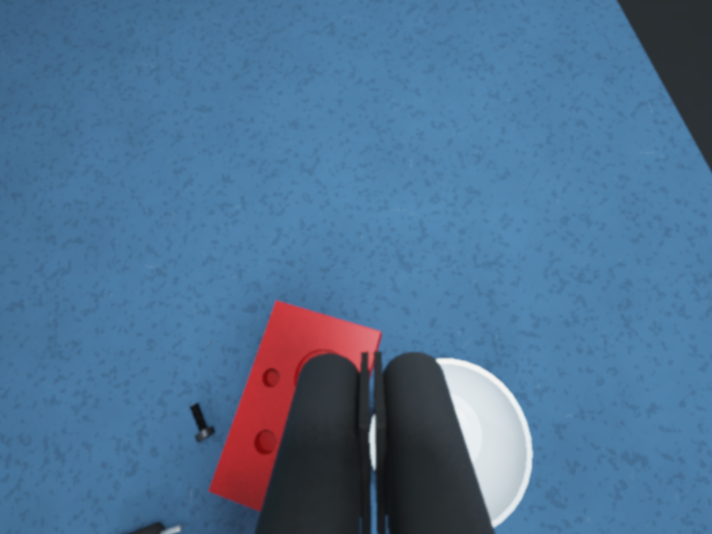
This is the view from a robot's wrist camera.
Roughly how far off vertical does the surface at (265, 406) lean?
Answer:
90°
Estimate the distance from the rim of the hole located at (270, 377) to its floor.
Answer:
14 mm
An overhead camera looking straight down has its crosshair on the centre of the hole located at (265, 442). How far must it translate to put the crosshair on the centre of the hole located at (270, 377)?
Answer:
44 mm
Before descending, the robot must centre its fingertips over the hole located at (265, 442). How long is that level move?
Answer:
104 mm
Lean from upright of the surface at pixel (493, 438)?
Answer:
47°
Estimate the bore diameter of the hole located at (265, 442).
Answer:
17 mm
